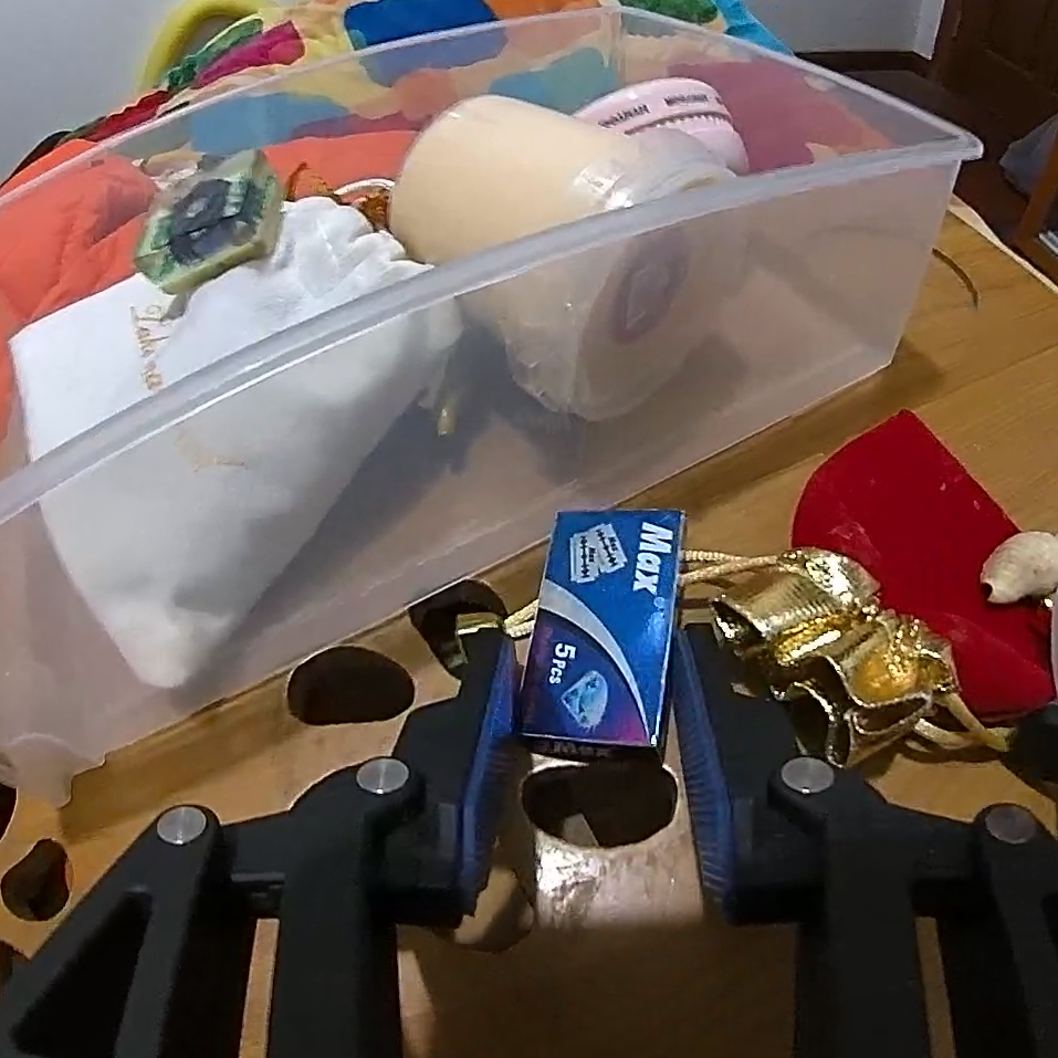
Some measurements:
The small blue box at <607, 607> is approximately 1.0in in width.
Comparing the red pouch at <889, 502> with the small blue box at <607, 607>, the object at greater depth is the red pouch.
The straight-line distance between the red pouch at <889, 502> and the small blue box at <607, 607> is 2.8in.
